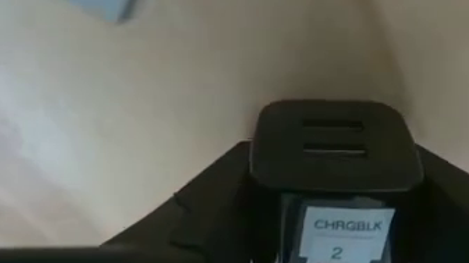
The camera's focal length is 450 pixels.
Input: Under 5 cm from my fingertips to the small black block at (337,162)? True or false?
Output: True.
